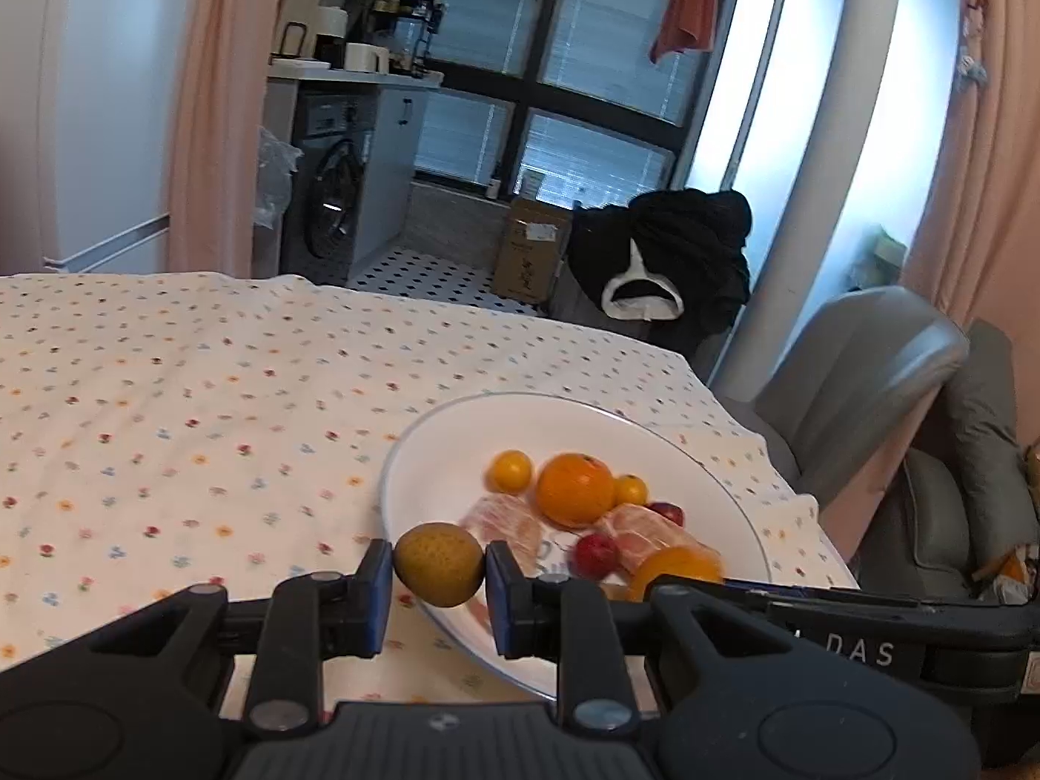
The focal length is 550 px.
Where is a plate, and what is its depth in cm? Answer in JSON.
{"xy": [432, 477], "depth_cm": 27.7}
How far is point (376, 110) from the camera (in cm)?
183.7
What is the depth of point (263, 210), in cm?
136.3
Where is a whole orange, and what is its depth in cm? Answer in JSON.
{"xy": [577, 488], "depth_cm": 28.1}
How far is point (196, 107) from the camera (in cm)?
91.9
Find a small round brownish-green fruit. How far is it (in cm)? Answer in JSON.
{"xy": [436, 557], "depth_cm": 14.1}
